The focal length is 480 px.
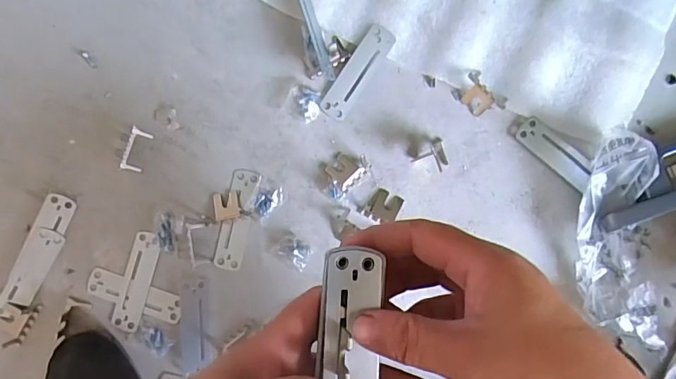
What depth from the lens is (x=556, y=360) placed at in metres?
0.182

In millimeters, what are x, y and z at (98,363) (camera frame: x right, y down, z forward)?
(-219, 159, 437)

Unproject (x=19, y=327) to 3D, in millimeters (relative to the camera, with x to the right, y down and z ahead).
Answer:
(-307, 133, 460)

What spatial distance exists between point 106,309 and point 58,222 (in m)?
0.096

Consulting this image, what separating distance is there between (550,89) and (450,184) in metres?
0.127

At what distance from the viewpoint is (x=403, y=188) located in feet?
1.491

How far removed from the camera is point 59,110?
470 millimetres

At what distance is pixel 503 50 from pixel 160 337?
0.422m

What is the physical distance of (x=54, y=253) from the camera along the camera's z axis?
0.463 m

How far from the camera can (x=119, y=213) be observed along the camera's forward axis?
18.12 inches

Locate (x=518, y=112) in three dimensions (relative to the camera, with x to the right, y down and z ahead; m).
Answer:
(0.169, -0.073, 0.449)

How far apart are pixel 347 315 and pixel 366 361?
0.024 metres

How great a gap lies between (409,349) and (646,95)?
381 mm

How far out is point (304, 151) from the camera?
45.7 cm

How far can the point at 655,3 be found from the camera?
0.447 metres

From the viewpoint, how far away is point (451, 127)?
45.5cm

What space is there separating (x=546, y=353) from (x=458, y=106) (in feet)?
1.014

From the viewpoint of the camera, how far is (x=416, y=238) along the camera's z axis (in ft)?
0.775
